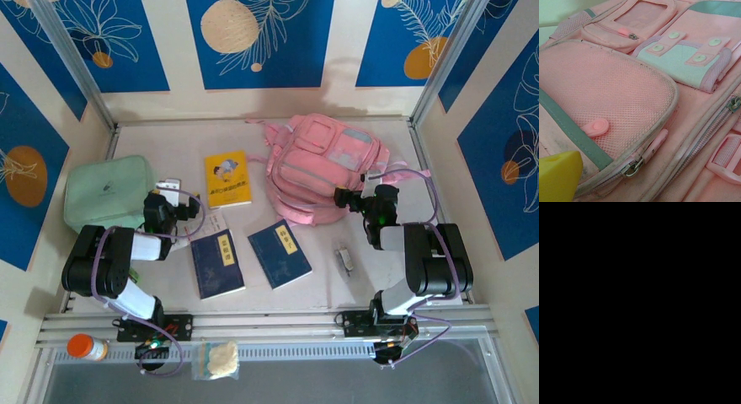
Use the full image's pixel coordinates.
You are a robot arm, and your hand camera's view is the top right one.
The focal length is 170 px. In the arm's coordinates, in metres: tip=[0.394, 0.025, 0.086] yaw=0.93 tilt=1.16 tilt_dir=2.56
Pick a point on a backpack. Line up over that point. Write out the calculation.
Backpack: at (633, 97)
Spot straight below the gripper: (668, 173)
Offset right in the picture ~ -0.028 m
Offset up in the picture ~ 0.060 m
Picture right, in the arm's axes = (cos(yaw), sin(yaw)) = (cos(0.93), sin(0.93)) = (0.598, 0.802)
Picture up, in the arm's axes = (-sin(yaw), cos(yaw)) = (-0.802, 0.598)
Move = offset right * picture right + offset up * picture up = -0.028 * (0.598, 0.802) + 0.060 * (-0.802, 0.598) = (-0.065, 0.013) m
New position = tip + move = (0.394, 0.025) + (-0.065, 0.013) = (0.329, 0.038) m
Distance to move = sqrt((-0.065)**2 + 0.013**2) = 0.066 m
Lined up already (within 0.02 m)? 0.066 >= 0.02, so no
